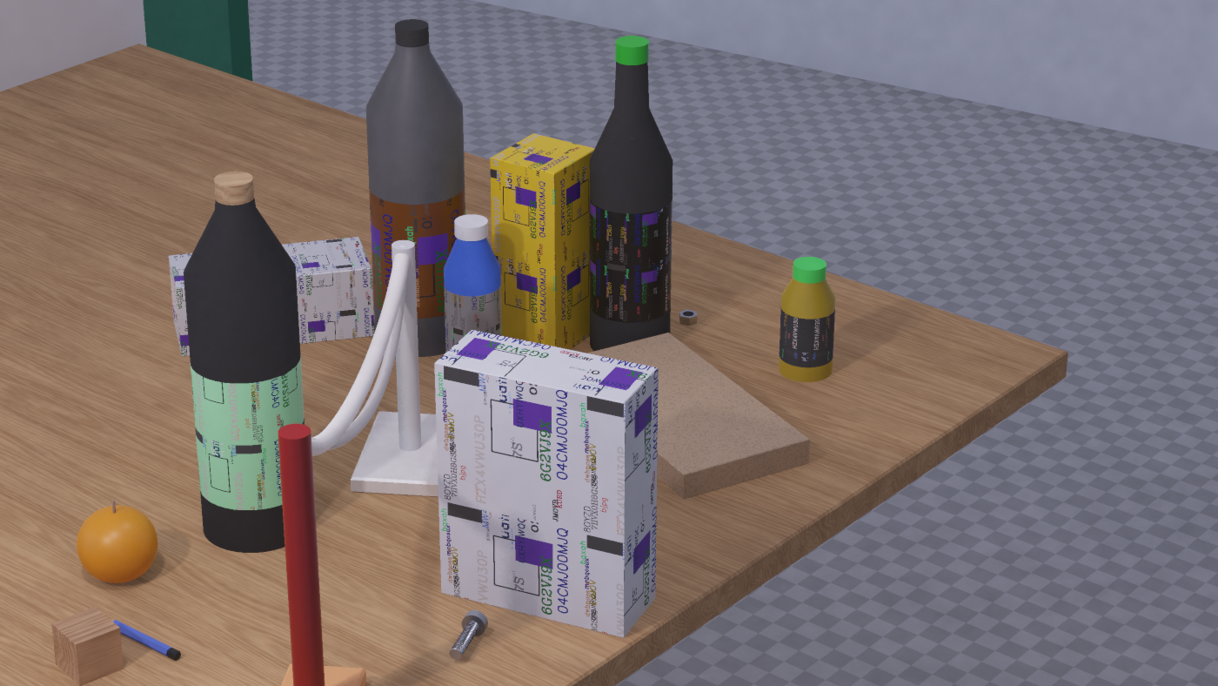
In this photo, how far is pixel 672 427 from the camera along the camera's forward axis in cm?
226.4

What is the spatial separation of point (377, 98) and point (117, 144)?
64.7cm

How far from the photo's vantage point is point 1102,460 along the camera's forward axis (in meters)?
3.901

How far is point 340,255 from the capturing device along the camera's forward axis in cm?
246.8

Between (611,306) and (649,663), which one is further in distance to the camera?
(649,663)

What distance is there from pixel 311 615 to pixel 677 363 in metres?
0.615

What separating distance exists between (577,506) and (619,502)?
3.7cm

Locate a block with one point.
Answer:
(87, 646)

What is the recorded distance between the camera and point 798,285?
2.364m

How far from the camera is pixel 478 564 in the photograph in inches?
80.26

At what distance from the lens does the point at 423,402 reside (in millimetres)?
2356

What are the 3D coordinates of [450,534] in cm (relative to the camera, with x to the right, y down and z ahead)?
(-12.4, 15.0, 203.8)

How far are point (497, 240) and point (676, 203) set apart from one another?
235.9 centimetres

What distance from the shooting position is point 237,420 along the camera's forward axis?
2.067 m

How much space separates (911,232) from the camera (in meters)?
4.645

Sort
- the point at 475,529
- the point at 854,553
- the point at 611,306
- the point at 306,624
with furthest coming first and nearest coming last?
1. the point at 854,553
2. the point at 611,306
3. the point at 475,529
4. the point at 306,624

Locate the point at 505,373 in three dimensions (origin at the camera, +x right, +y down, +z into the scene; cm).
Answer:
(-7.7, 2.3, 195.8)

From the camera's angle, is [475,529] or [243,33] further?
[243,33]
